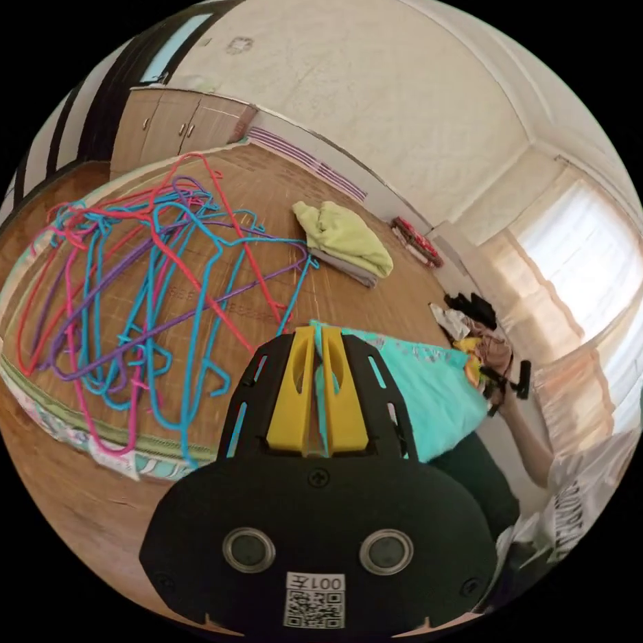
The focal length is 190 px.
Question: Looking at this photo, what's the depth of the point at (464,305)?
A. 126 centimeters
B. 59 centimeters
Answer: A. 126 centimeters

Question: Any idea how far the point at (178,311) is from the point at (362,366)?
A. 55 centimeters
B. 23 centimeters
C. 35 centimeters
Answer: B. 23 centimeters

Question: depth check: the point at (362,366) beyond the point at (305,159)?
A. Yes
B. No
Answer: B. No

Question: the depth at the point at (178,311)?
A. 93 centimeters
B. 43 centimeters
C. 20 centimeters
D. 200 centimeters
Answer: C. 20 centimeters

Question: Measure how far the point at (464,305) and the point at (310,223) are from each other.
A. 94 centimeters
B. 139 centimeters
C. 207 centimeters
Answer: B. 139 centimeters

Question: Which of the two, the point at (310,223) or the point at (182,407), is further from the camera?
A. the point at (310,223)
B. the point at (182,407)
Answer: A. the point at (310,223)

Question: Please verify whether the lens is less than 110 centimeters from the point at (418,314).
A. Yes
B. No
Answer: A. Yes

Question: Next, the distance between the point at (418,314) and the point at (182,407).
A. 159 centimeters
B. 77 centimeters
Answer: B. 77 centimeters

